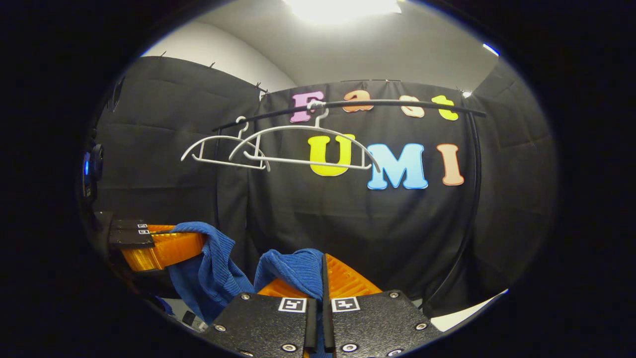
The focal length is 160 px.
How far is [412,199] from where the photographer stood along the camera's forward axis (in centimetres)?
78.3

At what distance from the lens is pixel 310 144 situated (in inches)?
40.81

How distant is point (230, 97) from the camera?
3.146 feet

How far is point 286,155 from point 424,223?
102.6 cm

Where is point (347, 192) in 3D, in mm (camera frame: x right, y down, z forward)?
(164, 66, 907)

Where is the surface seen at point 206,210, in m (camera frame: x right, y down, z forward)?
(-0.672, 0.191, 0.773)

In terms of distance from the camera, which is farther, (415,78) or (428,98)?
(415,78)

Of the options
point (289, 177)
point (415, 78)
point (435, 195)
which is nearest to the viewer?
point (435, 195)

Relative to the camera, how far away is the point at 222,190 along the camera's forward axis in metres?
0.889

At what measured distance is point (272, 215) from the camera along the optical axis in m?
1.041

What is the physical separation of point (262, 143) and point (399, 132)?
37.86 inches

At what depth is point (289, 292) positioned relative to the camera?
0.080 metres

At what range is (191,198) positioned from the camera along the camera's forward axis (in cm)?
68.1

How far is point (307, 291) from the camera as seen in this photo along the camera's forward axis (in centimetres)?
7.9

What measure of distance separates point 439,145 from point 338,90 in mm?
852

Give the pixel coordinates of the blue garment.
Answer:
(292, 271)

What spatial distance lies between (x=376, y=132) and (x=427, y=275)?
1135 millimetres
